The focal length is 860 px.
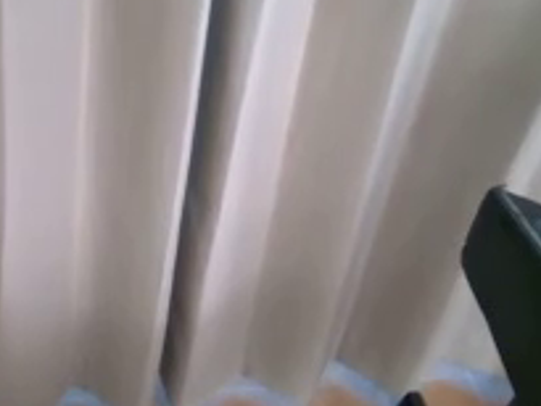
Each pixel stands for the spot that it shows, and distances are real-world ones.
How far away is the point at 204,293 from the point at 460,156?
37.8 centimetres

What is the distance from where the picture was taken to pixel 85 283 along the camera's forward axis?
1216 millimetres

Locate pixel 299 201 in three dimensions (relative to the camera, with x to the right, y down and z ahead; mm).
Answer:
(32, 0, 1186)

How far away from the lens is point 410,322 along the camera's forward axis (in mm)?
1414

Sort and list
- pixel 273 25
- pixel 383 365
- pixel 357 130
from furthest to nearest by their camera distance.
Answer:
pixel 383 365, pixel 357 130, pixel 273 25

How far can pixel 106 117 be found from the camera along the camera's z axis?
102.0 centimetres

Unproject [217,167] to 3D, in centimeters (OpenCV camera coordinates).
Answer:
(-6.6, -4.1, 103.3)

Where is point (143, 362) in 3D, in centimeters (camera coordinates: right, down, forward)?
(-19.0, 23.8, 127.0)

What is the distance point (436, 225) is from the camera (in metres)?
1.29

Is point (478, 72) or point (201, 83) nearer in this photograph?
point (201, 83)

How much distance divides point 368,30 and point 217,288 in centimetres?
41.2

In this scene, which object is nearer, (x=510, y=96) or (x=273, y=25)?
(x=273, y=25)

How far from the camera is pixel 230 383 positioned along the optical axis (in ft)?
4.84

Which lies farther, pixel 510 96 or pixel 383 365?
pixel 383 365

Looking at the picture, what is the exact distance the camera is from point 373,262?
54.22 inches

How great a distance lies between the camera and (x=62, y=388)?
4.460 ft

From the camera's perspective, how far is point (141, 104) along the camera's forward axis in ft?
3.24

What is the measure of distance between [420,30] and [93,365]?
2.296ft

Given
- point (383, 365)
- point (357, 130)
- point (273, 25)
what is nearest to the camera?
point (273, 25)

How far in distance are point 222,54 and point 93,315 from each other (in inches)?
19.67

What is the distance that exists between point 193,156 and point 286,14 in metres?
0.20

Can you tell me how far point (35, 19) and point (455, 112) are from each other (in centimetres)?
55.7

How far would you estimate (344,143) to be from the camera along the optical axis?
3.612 ft
